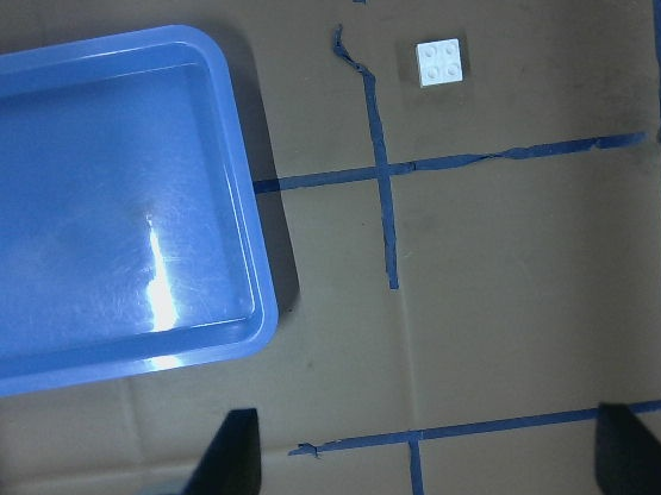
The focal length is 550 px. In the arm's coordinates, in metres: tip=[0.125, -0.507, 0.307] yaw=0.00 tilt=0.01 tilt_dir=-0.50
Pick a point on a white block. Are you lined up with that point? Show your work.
White block: at (437, 57)
Going straight down, the gripper lands at: (396, 251)
Gap right in the image ≈ 0.034 m
Gap up in the image ≈ 0.156 m
Image right, in the arm's axes = (cos(yaw), sin(yaw)) = (cos(0.00), sin(0.00)) = (1.000, 0.000)
Image up, in the arm's axes = (-sin(yaw), cos(yaw)) = (0.000, 1.000)
Move = gap right · image right + gap up · image up = 0.034 · (1.000, 0.000) + 0.156 · (0.000, 1.000) = (0.034, 0.156) m
New position = tip + move = (0.125, -0.507) + (0.034, 0.156) = (0.159, -0.351) m
Length of the move = √(0.034² + 0.156²) = 0.160 m
Lined up (within 0.02 m)? 0.160 ≥ 0.02, so no
